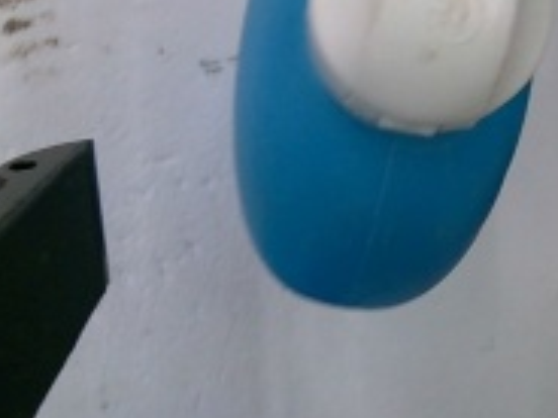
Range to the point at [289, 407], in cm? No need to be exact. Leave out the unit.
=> 28
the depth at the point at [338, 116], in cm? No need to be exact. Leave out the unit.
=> 10
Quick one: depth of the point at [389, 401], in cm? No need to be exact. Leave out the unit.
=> 28
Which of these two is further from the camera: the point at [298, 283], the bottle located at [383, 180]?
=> point at [298, 283]
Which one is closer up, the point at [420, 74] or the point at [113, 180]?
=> point at [420, 74]
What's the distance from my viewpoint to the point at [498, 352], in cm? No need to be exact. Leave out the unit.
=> 28
